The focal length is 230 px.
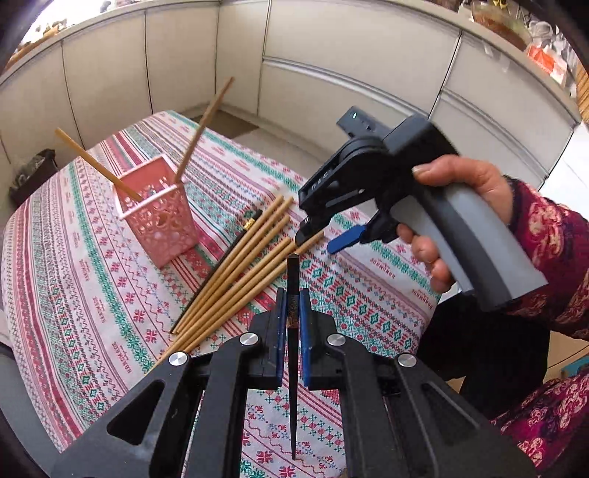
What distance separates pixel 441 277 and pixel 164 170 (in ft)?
0.98

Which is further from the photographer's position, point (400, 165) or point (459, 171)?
point (400, 165)

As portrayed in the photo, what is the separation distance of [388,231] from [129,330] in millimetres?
301

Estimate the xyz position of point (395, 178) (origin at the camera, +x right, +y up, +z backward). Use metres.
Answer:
(0.075, 0.047, -0.154)

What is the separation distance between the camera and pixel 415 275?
0.29 m

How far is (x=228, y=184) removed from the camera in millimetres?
351

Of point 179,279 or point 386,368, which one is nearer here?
point 386,368

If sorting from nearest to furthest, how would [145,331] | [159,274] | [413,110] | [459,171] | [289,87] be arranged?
[459,171], [145,331], [159,274], [413,110], [289,87]

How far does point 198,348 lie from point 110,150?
502 millimetres

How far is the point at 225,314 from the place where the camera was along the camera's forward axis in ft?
0.74

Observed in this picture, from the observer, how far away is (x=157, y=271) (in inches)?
9.65

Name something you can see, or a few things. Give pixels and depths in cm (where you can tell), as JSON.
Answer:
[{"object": "dark chopstick", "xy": [293, 367], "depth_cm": 11.2}, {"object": "dark red patterned sleeve", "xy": [552, 249]}]

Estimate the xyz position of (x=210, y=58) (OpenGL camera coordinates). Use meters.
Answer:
(-0.463, 1.006, -0.884)

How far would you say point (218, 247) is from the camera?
0.28 meters

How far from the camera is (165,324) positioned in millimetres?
209

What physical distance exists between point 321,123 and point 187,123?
551 millimetres

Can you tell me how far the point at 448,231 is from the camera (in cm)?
12.0

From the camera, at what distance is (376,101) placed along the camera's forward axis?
621mm
